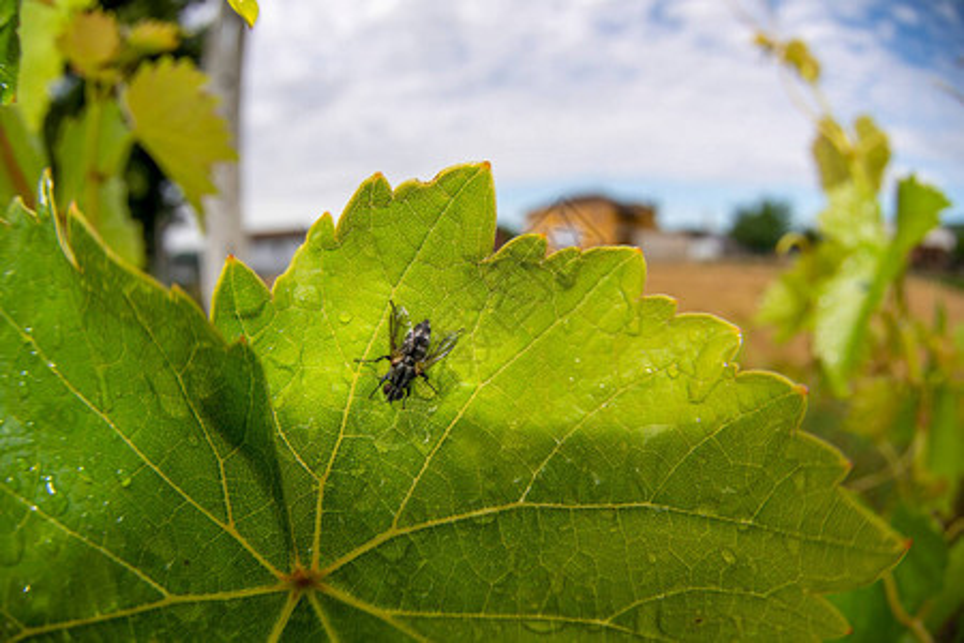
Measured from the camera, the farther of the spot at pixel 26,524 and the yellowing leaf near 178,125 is the yellowing leaf near 178,125.
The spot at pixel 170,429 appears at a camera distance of 211 mm.
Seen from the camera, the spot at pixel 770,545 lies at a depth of 219 mm.
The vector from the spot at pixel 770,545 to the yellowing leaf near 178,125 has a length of 326 mm.
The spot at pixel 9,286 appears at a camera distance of 206 mm.
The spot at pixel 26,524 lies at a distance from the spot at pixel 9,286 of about 53 mm.
